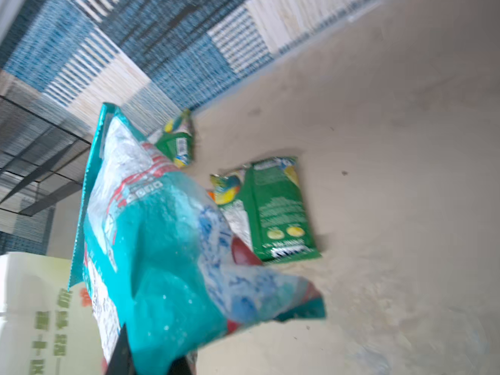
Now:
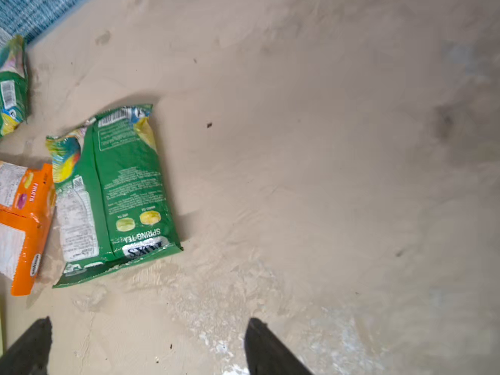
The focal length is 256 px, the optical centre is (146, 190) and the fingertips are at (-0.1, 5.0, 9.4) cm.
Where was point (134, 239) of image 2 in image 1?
[282, 244]
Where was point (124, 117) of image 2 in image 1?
[276, 164]
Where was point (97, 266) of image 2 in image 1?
[253, 260]
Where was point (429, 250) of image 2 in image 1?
out of view
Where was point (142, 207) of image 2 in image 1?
[289, 224]
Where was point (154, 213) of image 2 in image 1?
[299, 229]
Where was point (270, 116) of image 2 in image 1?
[398, 169]
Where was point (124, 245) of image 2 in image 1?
[273, 248]
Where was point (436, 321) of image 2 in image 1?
out of view
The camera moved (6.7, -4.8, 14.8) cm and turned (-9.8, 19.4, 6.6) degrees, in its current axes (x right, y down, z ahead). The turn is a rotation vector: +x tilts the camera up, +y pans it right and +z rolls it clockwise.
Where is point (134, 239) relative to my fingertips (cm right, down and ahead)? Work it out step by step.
In image 1: (282, 244)
Lens distortion: small
With the camera's turn undone = (282, 244) rotated by (9.8, -19.4, -6.6) degrees = (186, 186)
Shift in y = 186 - 239 = -53 px
Pixels from centre = 186 - 190 = -4 px
Depth = (focal length × move down - pixels from centre × move ahead) / shift = (256 × (-4.8) - (-4) × 14.8) / (-53) = (-1228.8 - (-59.2)) / (-53) = -1169.6 / (-53) = 22.1 cm
Right of the camera ≈ -1.1 cm
Down from the camera ≈ 3.9 cm
Offset = (right, down, depth) - fingertips = (-1.1, 3.9, 22.1) - (-0.1, 5.0, 9.4) = (-1.0, -1.1, 12.7) cm
If I closed now, would that point be between the fingertips? no
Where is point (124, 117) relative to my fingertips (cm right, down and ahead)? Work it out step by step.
In image 1: (276, 164)
Lens distortion: small
With the camera's turn undone = (276, 164) rotated by (9.8, -19.4, -6.6) degrees = (176, 114)
Shift in x = 176 - 124 = 52 px
Pixels from centre = 176 - 146 = 30 px
Depth = (focal length × move right - pixels from centre × move ahead) / shift = (256 × 6.7 - 30 × 14.8) / 52 = (1715.2 - 444) / 52 = 1271.2 / 52 = 24.4 cm
Right of the camera ≈ -2.2 cm
Down from the camera ≈ -6.5 cm
Offset = (right, down, depth) - fingertips = (-2.2, -6.5, 24.4) - (-0.1, 5.0, 9.4) = (-2.1, -11.5, 15.0) cm
If I closed now, would that point be between the fingertips? no
